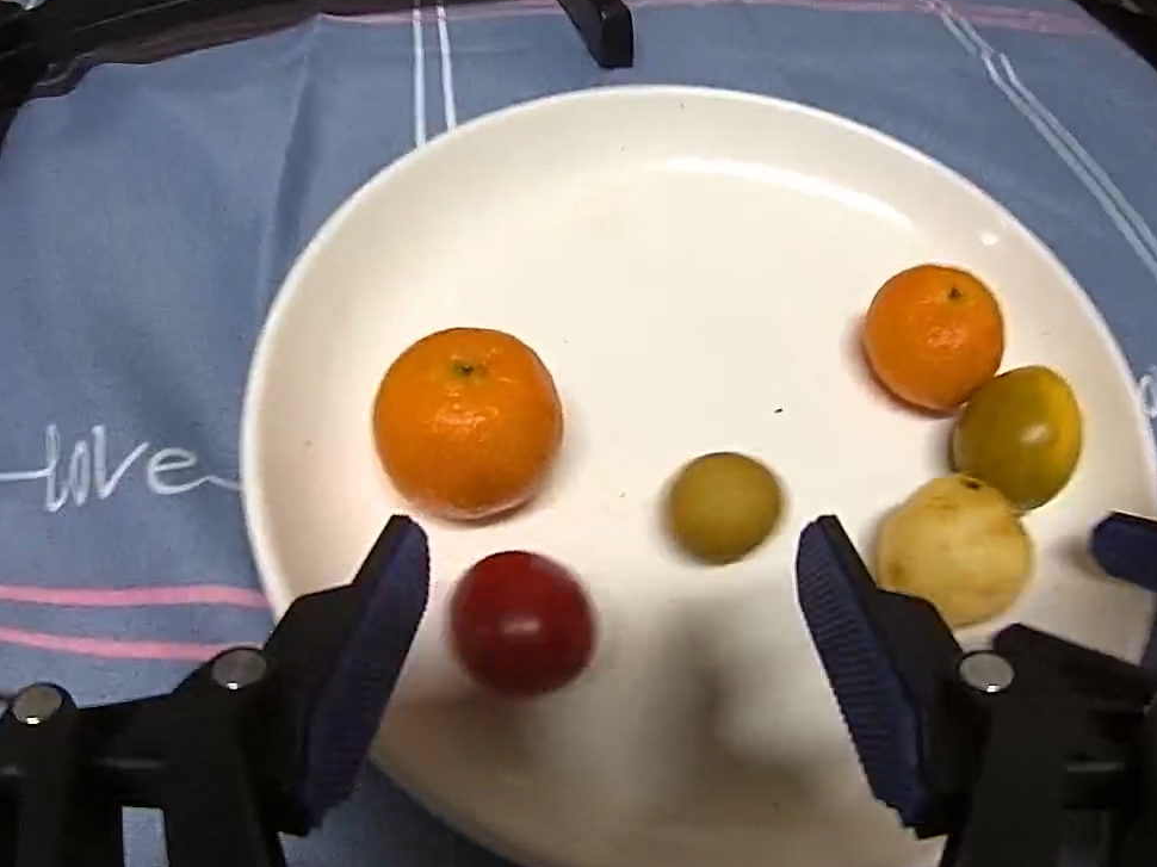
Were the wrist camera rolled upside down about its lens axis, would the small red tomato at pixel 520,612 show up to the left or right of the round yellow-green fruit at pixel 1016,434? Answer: Right.
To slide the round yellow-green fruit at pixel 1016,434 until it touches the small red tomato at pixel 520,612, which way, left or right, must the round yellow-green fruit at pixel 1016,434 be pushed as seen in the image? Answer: Left.
